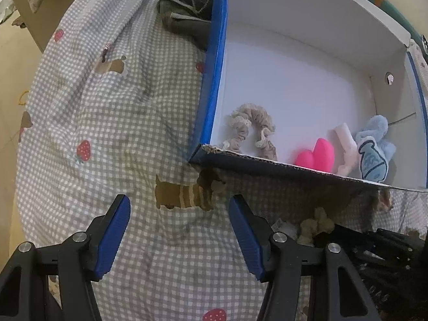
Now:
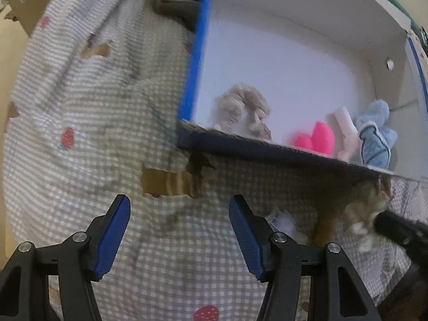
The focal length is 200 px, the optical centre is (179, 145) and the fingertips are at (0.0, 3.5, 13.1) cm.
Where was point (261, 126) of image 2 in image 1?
[266, 142]
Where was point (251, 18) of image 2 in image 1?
[258, 38]
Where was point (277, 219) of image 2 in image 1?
[280, 228]
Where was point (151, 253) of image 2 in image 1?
[164, 260]
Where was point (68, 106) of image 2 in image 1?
[83, 120]
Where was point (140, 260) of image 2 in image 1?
[154, 266]
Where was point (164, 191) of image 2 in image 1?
[177, 203]
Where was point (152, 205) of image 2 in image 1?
[166, 216]
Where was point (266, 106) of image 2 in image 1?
[271, 124]
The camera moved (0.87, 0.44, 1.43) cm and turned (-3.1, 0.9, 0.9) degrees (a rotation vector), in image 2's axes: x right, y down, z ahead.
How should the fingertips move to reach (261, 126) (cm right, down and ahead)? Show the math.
In image 1: (266, 142)
Lens distortion: small
With the camera's turn undone = (266, 142) rotated by (3.1, -0.9, -0.9) degrees = (262, 130)
Disparity in y = 130 − 126 = 4 px, too small to triangulate
Estimated depth ≈ 19.1 cm
Right of the camera ≈ 8.3 cm
Down from the camera ≈ -2.0 cm
Offset = (right, down, depth) − fingertips = (8.3, -2.0, 19.1) − (0.0, 3.5, 13.1) = (8.3, -5.5, 6.0) cm
Between the fingers? no
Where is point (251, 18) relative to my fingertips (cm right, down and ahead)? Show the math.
In image 1: (258, 38)
Lens distortion: too large to triangulate
Estimated depth ≈ 22.0 cm
Right of the camera ≈ 9.8 cm
Down from the camera ≈ -17.4 cm
Offset = (right, down, depth) − fingertips = (9.8, -17.4, 22.0) − (0.0, 3.5, 13.1) = (9.8, -20.9, 8.9) cm
Between the fingers? no
